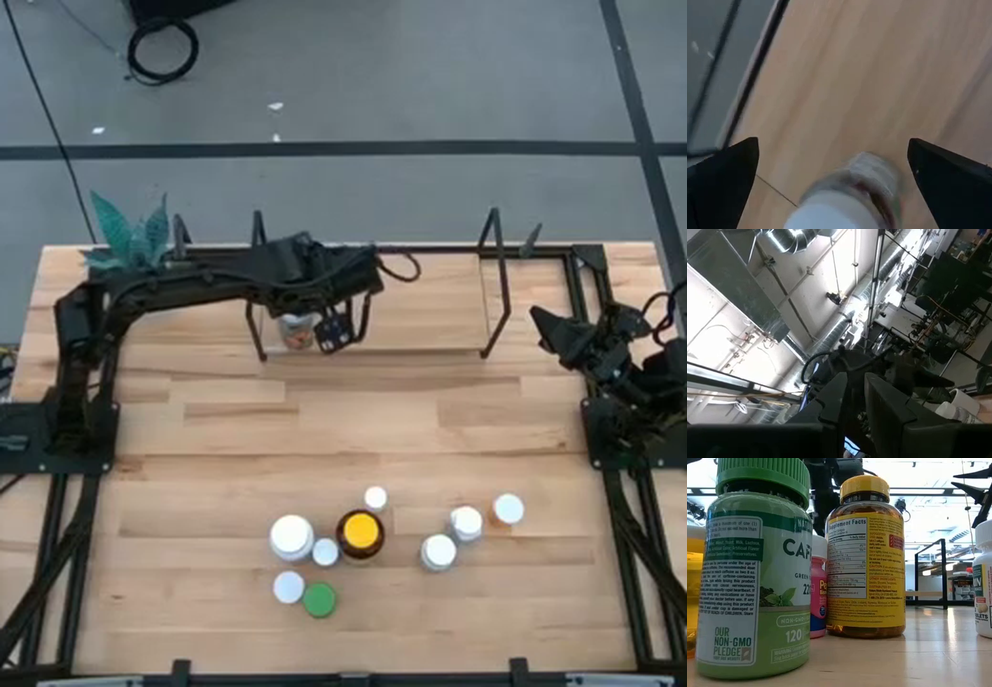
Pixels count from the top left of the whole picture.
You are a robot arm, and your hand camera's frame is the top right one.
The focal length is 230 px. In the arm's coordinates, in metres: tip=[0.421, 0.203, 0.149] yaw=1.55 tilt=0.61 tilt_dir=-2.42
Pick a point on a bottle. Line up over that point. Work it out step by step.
Bottle: at (833, 204)
Where the gripper would land: (879, 141)
Offset right in the picture ≈ -0.006 m
Offset up in the picture ≈ -0.028 m
Picture right, in the arm's axes = (cos(yaw), sin(yaw)) = (cos(1.55), sin(1.55)) = (0.021, 1.000)
Picture up, in the arm's axes = (-sin(yaw), cos(yaw)) = (-1.000, 0.021)
Move = offset right × picture right + offset up × picture up = -0.006 × (0.021, 1.000) + (-0.028) × (-1.000, 0.021) = (0.028, -0.007) m
New position = tip + move = (0.421, 0.203) + (0.028, -0.007) = (0.449, 0.196) m
Distance to move = √(0.028² + (-0.007)²) = 0.029 m
Already lined up (within 0.02 m)? 0.029 ≥ 0.02, so no
